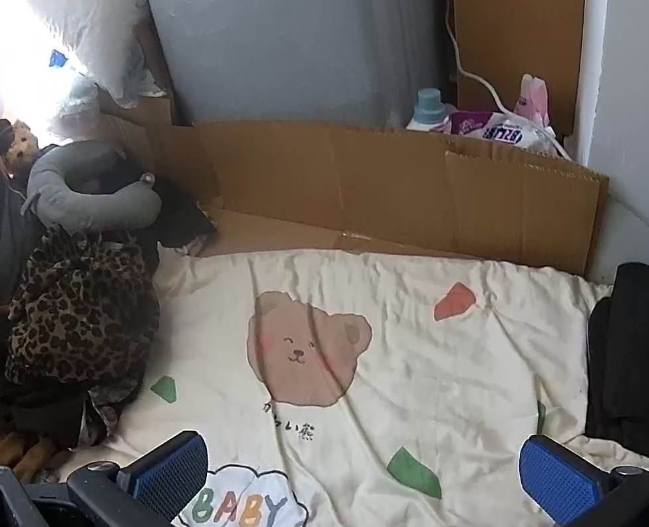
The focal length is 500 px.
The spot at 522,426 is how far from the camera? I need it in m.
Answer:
0.563 m.
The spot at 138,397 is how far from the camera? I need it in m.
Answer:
0.721 m.
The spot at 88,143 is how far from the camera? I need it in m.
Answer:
0.953 m.
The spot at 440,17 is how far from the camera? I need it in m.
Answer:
0.867 m.
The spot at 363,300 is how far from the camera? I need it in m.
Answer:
0.779 m.
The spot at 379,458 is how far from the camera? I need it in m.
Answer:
0.584 m.
